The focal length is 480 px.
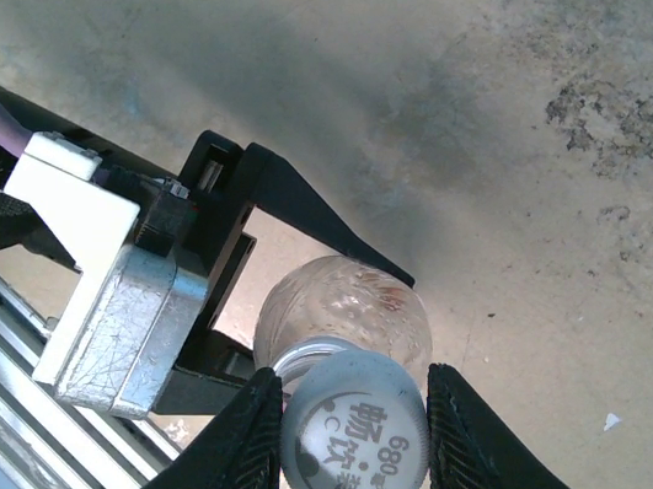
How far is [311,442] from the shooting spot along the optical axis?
90 millimetres

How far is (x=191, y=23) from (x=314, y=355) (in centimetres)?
35.9

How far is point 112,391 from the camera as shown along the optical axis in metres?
0.123

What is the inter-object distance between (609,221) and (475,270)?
0.104 meters

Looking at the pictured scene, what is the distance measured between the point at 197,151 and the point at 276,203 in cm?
3.5

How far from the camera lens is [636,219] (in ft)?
1.111

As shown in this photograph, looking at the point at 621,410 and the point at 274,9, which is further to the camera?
the point at 274,9

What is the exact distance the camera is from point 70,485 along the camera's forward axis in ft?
1.315

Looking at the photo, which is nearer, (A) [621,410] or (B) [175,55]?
(A) [621,410]

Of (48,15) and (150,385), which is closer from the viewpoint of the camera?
(150,385)

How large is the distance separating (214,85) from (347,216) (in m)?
0.150

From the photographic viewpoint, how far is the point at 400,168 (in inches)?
14.29

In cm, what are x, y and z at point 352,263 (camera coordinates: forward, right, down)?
(18.6, 1.0, 0.7)

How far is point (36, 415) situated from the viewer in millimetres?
407

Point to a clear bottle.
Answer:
(342, 305)

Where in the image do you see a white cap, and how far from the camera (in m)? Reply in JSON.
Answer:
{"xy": [357, 441], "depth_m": 0.090}

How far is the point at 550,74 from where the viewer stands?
34.7cm

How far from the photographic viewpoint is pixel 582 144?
0.344m

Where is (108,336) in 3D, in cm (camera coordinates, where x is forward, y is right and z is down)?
(12.0, -5.3, 2.2)
